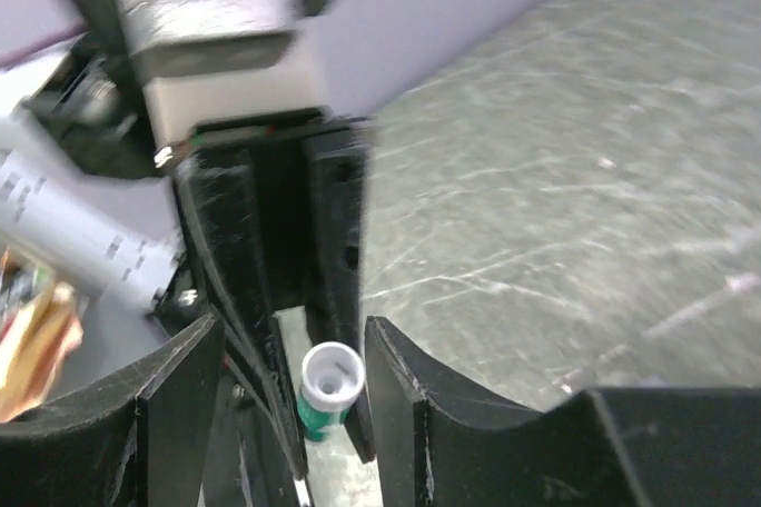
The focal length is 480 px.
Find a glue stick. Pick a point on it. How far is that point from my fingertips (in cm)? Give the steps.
Where the fingertips would meet: pixel (294, 325), depth ≈ 14.9 cm
Glue stick: pixel (333, 366), depth ≈ 14.9 cm
Ahead = object depth - fingertip depth = 14.9 - 14.9 = 0.0 cm
Right of the fingertips ≈ 1.2 cm
Down from the fingertips ≈ 1.3 cm
Straight-line distance = √(ahead² + right² + down²) = √(0.0² + 1.2² + 1.3²) = 1.8 cm
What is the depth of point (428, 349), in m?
0.496
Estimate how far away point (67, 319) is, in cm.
78.4
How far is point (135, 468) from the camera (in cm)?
7.7
